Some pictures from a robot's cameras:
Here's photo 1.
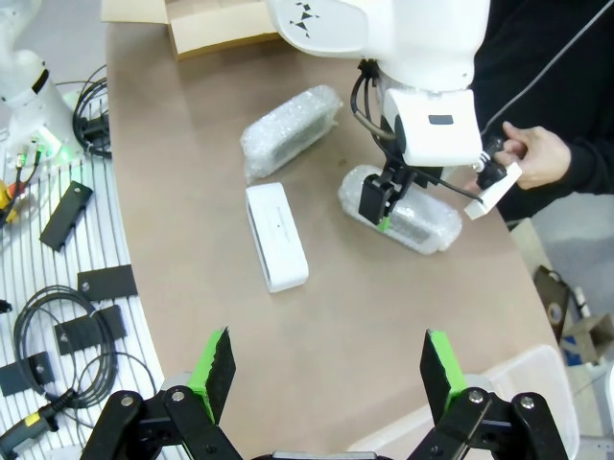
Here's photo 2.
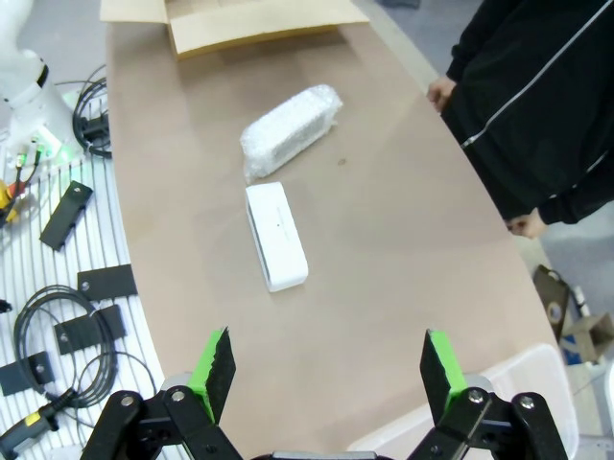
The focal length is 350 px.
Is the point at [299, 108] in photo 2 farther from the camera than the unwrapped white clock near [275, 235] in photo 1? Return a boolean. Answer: True
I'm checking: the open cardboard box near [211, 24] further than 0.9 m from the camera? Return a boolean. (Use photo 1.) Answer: False
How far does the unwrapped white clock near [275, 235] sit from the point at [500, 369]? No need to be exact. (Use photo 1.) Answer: 0.35 m.
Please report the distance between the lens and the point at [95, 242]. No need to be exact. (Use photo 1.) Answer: 0.60 m.
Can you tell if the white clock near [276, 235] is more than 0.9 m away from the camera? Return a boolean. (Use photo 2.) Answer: False
